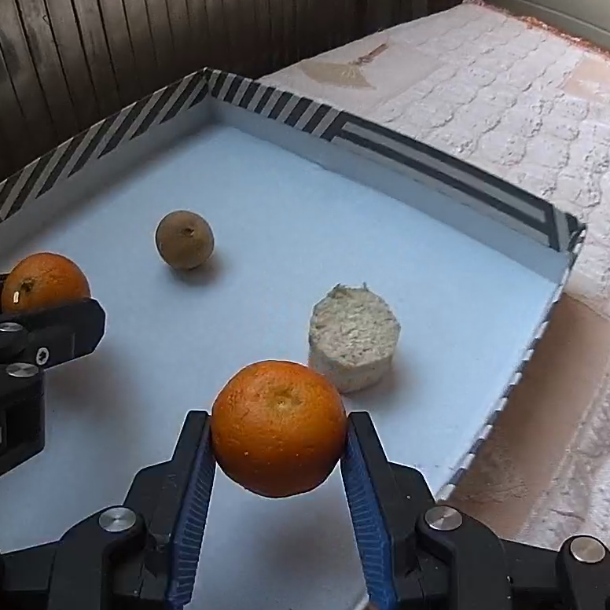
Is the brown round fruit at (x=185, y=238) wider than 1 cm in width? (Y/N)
Y
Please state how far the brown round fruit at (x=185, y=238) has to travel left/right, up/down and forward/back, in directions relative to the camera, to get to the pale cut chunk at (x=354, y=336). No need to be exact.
6 cm to the right, then 4 cm down, then 3 cm back
